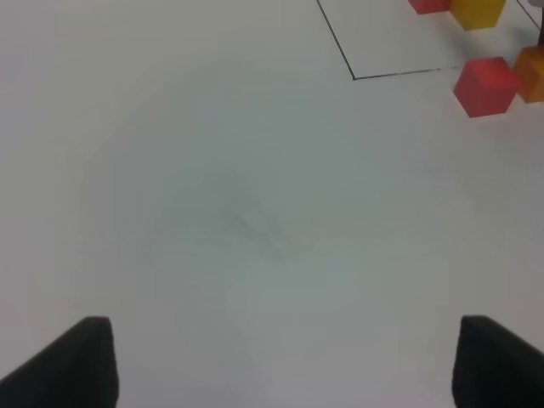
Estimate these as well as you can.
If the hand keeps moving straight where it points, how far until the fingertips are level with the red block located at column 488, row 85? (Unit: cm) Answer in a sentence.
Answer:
Counting only the direction the gripper points, the red block located at column 488, row 85 is ahead of the jaw tips by 34.8 cm.
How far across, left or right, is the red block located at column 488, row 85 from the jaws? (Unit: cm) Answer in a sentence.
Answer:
The lateral offset of the red block located at column 488, row 85 from the gripper fingertips is 18.0 cm right.
